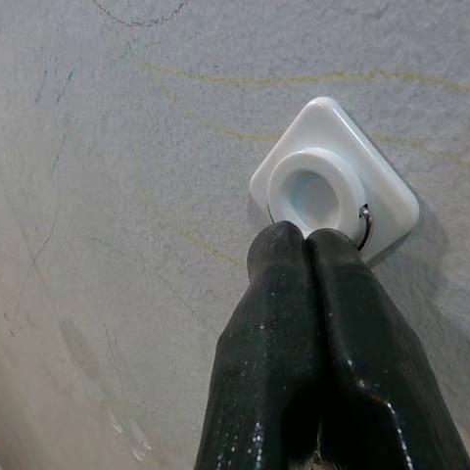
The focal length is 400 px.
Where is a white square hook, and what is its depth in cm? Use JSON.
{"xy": [331, 193], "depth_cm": 11.2}
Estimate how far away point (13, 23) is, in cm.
21.3
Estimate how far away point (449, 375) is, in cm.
11.5
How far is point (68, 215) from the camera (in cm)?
25.2
